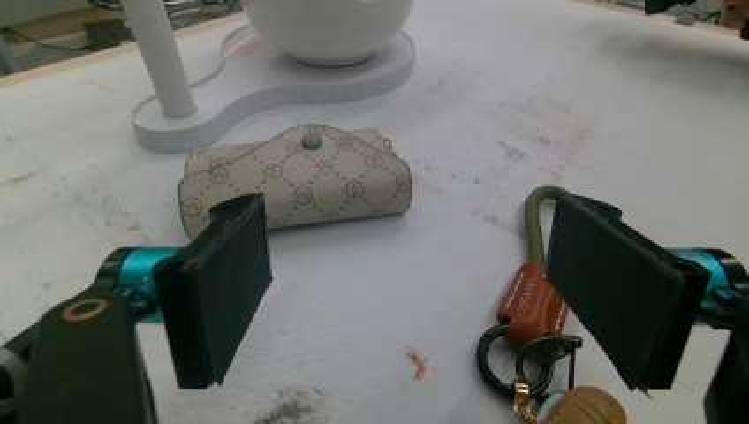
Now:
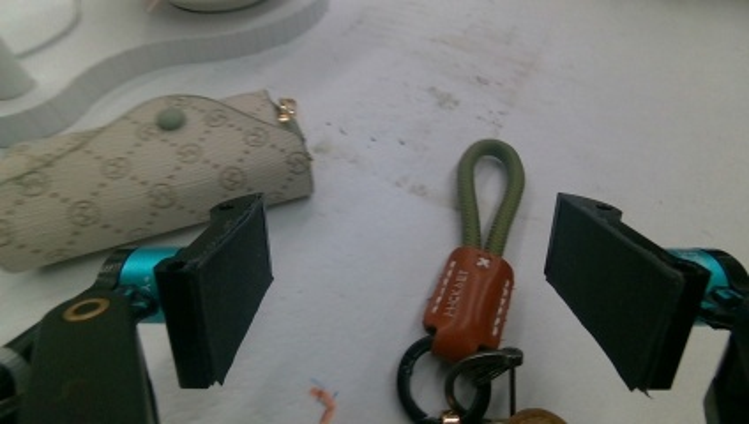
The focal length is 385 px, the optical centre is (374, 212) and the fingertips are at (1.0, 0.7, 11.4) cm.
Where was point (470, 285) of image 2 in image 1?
[538, 289]
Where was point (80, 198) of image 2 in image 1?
[247, 189]
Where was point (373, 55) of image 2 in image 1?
[452, 112]
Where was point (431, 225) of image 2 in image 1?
[502, 246]
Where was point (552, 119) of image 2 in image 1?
[604, 176]
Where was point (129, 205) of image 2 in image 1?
[280, 199]
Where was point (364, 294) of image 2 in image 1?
[448, 290]
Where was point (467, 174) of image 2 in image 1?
[533, 210]
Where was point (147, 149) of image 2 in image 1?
[295, 160]
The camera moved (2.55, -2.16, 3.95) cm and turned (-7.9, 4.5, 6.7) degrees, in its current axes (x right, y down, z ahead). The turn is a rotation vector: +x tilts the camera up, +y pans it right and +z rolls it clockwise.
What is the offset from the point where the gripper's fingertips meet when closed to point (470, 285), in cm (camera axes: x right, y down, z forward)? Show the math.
Same point in image 1: (538, 289)
Lens distortion: small
With the camera's turn undone = (538, 289) rotated by (7.9, -4.5, -6.7) degrees = (506, 217)
Disparity in y = 217 − 285 = -68 px
Pixels from centre = 217 − 212 = 5 px
Depth = (focal length × move down − pixels from centre × move ahead) / disparity = (385 × (-2.16) − 5 × 3.95) / (-68) = (-831.6 − 19.75) / (-68) = -851.35 / (-68) = 12.5 cm
Right of the camera = (x − centre x) × depth / focal length = (470 − 374) × 12.5 / 385 = 3.1 cm
Down from the camera = (y − centre y) × depth / focal length = (285 − 212) × 12.5 / 385 = 2.4 cm
From the fingertips = (right, down, depth) − fingertips = (3.1, 2.4, 12.5) − (1.0, 0.7, 11.4) = (2.1, 1.7, 1.1) cm
Between the fingers? no
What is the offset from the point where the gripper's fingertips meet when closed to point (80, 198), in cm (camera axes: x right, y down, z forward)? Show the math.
Same point in image 1: (247, 189)
Lens distortion: small
With the camera's turn undone = (247, 189) rotated by (7.9, -4.5, -6.7) degrees = (205, 151)
Disparity in x = 205 − 80 = 125 px
Pixels from centre = 205 − 374 = -169 px
Depth = (focal length × move right − pixels from centre × move ahead) / disparity = (385 × 2.55 − (-169) × 3.95) / 125 = (981.75 − (-667.55)) / 125 = 1649.3 / 125 = 13.2 cm
Right of the camera = (x − centre x) × depth / focal length = (80 − 374) × 13.2 / 385 = -10.1 cm
Down from the camera = (y − centre y) × depth / focal length = (198 − 212) × 13.2 / 385 = -0.5 cm
From the fingertips = (right, down, depth) − fingertips = (-10.1, -0.5, 13.2) − (1.0, 0.7, 11.4) = (-11.1, -1.2, 1.8) cm
Between the fingers? no
